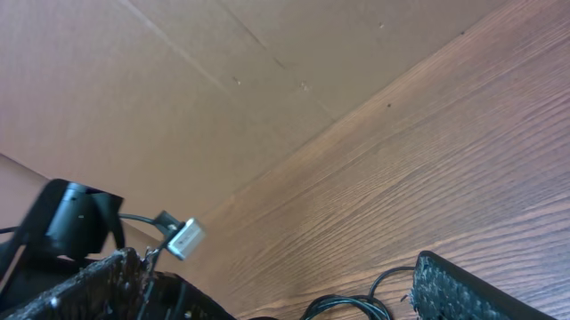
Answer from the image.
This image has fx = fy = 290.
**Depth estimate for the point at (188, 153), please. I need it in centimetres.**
approximately 80.3 centimetres

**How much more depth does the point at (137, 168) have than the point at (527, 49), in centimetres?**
approximately 45.4 centimetres

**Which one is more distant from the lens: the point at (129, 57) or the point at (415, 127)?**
the point at (129, 57)

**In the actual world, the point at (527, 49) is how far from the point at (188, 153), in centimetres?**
approximately 74.1 centimetres

